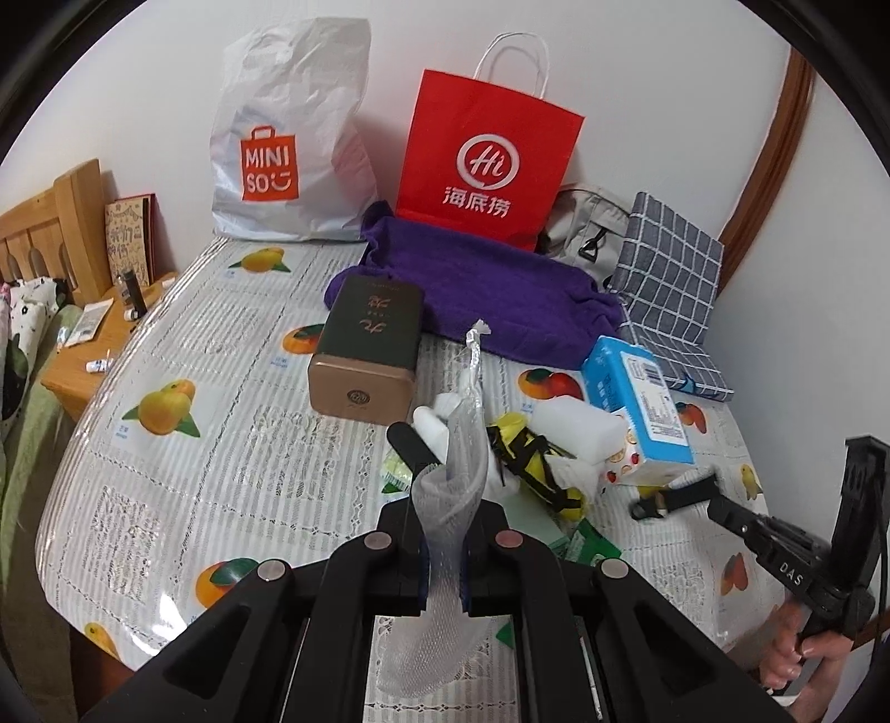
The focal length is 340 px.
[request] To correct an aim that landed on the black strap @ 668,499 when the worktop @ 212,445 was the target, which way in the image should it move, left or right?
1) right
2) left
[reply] 2) left
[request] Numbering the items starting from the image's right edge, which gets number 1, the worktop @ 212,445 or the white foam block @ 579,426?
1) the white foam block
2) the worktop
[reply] 1) the white foam block
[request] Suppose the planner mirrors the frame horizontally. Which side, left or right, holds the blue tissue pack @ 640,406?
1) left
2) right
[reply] 1) left
